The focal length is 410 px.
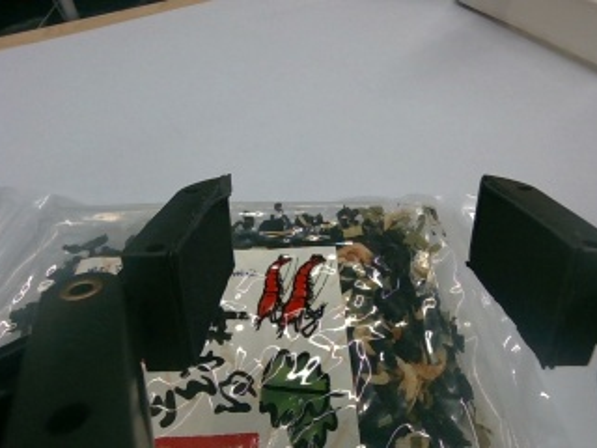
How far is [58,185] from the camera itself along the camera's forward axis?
0.823ft

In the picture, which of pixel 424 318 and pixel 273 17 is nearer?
pixel 424 318

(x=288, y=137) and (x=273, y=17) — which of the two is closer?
(x=288, y=137)

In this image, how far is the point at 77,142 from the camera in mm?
278

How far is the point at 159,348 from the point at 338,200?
0.173 m

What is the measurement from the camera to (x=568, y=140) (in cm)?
28.4

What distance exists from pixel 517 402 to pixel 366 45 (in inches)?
12.83

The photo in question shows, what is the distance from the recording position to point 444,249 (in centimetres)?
20.5

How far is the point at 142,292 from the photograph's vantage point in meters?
0.078

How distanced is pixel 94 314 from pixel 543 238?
0.281 ft

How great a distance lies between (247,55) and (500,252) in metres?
0.325

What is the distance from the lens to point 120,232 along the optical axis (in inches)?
8.58

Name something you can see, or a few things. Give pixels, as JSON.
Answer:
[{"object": "clear packet", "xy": [342, 316]}]

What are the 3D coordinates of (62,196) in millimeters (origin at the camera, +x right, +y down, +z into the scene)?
(-137, -16, 244)

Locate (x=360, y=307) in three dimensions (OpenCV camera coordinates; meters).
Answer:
(0.027, 0.035, 0.170)

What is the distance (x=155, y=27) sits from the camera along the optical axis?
1.299 feet

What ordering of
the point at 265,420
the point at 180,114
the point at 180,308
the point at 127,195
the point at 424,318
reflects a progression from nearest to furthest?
the point at 180,308, the point at 265,420, the point at 424,318, the point at 127,195, the point at 180,114

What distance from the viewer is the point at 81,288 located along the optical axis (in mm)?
77
